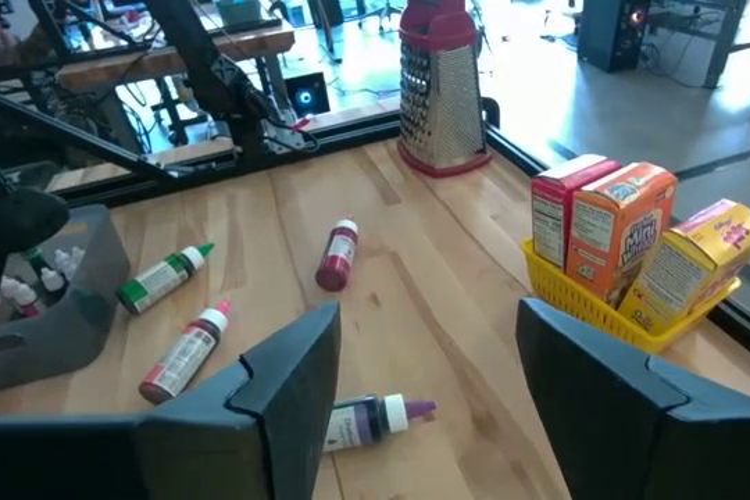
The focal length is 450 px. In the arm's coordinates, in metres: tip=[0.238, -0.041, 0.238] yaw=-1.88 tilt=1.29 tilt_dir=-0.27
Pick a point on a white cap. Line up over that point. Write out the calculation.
White cap: pixel (393, 402)
Going straight down, the gripper lands: below the picture
Offset right in the picture: about -0.045 m
Offset up in the picture: about 0.131 m
Picture right, in the arm's axes = (cos(yaw), sin(yaw)) = (cos(-1.88), sin(-1.88)) = (-0.304, -0.953)
Picture up, in the arm's axes = (-sin(yaw), cos(yaw)) = (0.953, -0.304)
Move = offset right * picture right + offset up * picture up = -0.045 * (-0.304, -0.953) + 0.131 * (0.953, -0.304) = (0.139, 0.003) m
Goal = tip + move = (0.238, -0.041) + (0.139, 0.003) = (0.377, -0.038) m
Length of the move = sqrt(0.139^2 + 0.003^2) = 0.139 m
Lined up before moving (within 0.02 m)? 0.139 >= 0.02, so no
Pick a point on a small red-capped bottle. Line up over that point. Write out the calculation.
Small red-capped bottle: pixel (332, 275)
Going straight down, the gripper lands: below the picture
Offset right in the picture: about -0.111 m
Offset up in the picture: about 0.290 m
Picture right, in the arm's axes = (cos(yaw), sin(yaw)) = (cos(-1.88), sin(-1.88)) = (-0.304, -0.953)
Picture up, in the arm's axes = (-sin(yaw), cos(yaw)) = (0.953, -0.304)
Move = offset right * picture right + offset up * picture up = -0.111 * (-0.304, -0.953) + 0.290 * (0.953, -0.304) = (0.310, 0.018) m
Goal = tip + move = (0.238, -0.041) + (0.310, 0.018) = (0.548, -0.023) m
Length of the move = sqrt(0.310^2 + 0.018^2) = 0.311 m
Lined up before moving (within 0.02 m)? 0.311 >= 0.02, so no
